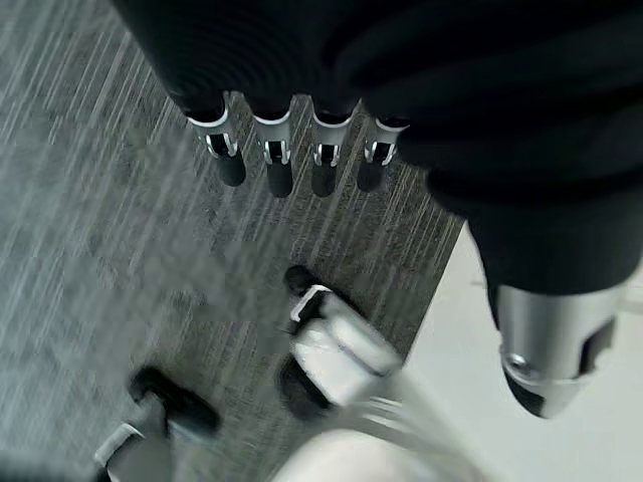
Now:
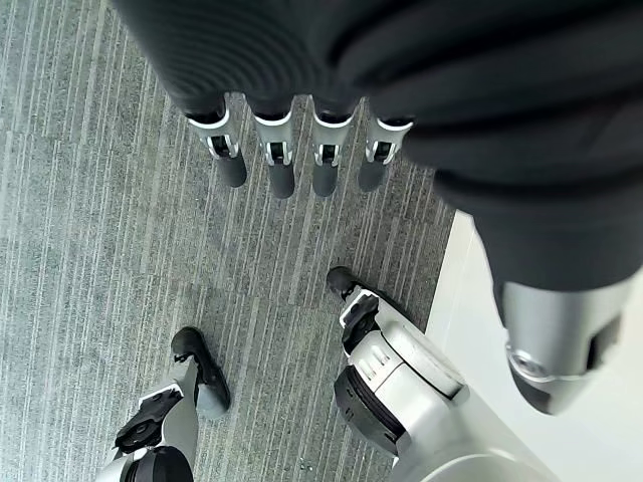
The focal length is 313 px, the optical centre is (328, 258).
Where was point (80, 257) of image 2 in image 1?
[58, 246]
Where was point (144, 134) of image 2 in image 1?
[164, 133]
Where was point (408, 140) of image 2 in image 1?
on the gripper
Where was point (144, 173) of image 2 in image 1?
[155, 172]
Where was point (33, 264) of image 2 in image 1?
out of view
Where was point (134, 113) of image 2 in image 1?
[157, 110]
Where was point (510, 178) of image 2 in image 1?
on the gripper
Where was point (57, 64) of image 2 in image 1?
[81, 37]
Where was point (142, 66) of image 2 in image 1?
hidden
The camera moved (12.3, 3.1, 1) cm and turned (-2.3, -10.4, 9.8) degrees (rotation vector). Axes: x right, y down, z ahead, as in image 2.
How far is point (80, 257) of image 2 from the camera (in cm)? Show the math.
Match in image 1: (58, 246)
Lens distortion: small
With the camera's turn undone = (58, 246) rotated by (2.3, 10.4, -9.8) degrees = (145, 272)
Shift in x = 145 - 80 = 65 px
Pixels from centre = 145 - 328 = -183 px
Depth = (focal length × move right - pixels from centre × move ahead) / shift = (313 × 12.3 - (-183) × 1) / 65 = (3849.9 - (-183)) / 65 = 4032.9 / 65 = 62.0 cm
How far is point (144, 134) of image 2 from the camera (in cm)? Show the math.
Match in image 1: (164, 133)
Lens distortion: small
With the camera's turn undone = (164, 133) rotated by (2.3, 10.4, -9.8) degrees = (211, 152)
Shift in x = 211 - 144 = 67 px
Pixels from centre = 211 - 328 = -117 px
Depth = (focal length × move right - pixels from centre × move ahead) / shift = (313 × 12.3 - (-117) × 1) / 67 = (3849.9 - (-117)) / 67 = 3966.9 / 67 = 59.2 cm
